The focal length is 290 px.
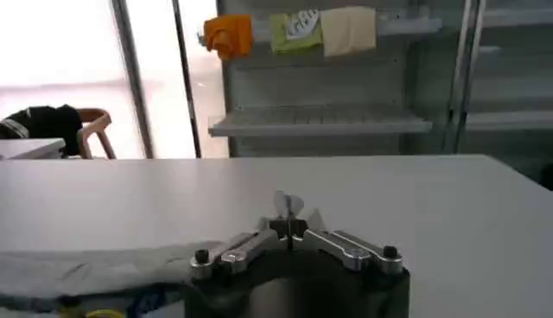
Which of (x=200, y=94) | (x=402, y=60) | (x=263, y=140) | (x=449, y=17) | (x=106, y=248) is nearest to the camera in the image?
(x=106, y=248)

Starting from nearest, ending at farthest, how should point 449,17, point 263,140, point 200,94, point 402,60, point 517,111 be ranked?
point 449,17 → point 517,111 → point 402,60 → point 263,140 → point 200,94

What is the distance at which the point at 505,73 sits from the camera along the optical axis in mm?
1343

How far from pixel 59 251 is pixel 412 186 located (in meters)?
0.525

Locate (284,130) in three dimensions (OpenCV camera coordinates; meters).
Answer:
(0.019, -0.137, 1.173)

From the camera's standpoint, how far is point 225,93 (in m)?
1.526

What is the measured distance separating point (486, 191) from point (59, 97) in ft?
8.115

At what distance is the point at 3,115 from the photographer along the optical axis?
2074mm

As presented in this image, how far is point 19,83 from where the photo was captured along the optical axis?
1.983 m

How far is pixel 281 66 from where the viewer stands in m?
1.450

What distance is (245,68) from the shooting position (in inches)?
58.17

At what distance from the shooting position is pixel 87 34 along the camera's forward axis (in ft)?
5.899

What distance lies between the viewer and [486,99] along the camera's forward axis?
138.6 cm

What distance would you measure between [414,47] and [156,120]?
1578 mm

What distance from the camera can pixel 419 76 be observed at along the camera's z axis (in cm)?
125.8

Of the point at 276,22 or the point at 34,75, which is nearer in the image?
the point at 276,22

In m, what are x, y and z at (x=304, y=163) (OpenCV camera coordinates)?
(0.052, -0.001, 0.603)

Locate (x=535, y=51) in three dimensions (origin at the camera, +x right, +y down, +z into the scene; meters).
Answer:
(1.166, -0.516, 1.296)

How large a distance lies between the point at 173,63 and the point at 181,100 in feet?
0.744

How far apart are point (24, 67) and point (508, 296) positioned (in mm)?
2694

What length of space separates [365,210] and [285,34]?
2.781ft

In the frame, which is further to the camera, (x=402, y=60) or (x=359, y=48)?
(x=402, y=60)

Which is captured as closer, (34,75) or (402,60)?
(402,60)
